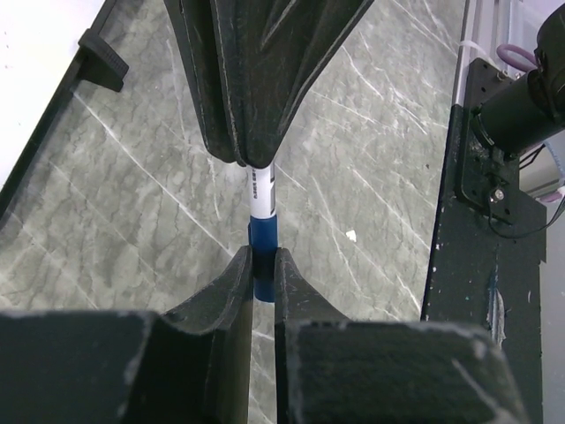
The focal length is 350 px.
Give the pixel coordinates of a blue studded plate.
Not found

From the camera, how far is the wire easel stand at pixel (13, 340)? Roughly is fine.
No wire easel stand in view

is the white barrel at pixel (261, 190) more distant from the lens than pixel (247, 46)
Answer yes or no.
Yes

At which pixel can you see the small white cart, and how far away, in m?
No small white cart visible

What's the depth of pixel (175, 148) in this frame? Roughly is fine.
Roughly 0.24 m

